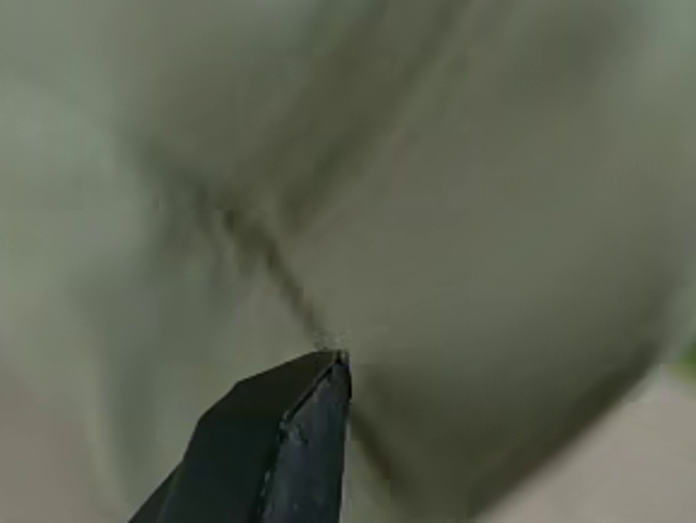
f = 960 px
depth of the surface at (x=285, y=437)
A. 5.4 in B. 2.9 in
B.
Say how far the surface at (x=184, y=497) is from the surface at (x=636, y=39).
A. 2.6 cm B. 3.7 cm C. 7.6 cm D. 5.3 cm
D.
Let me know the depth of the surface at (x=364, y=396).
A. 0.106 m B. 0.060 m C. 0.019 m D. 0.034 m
A.
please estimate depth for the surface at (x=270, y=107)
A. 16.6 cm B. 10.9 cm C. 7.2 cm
B.
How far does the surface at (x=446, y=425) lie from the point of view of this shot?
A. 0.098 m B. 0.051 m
A.
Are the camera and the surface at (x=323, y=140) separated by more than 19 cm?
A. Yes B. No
B.
